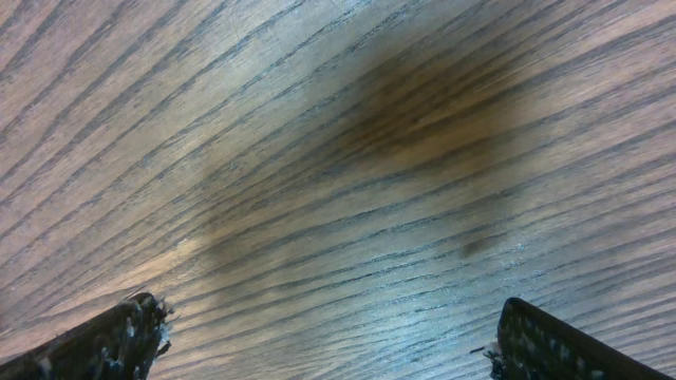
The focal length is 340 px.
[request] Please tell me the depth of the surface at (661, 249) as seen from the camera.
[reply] roughly 10.4 cm
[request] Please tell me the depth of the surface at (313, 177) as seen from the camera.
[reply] roughly 11.2 cm
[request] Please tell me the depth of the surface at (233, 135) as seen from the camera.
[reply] roughly 11.1 cm
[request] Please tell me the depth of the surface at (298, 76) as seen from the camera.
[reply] roughly 10.1 cm
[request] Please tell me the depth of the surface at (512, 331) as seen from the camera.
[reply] roughly 8.8 cm
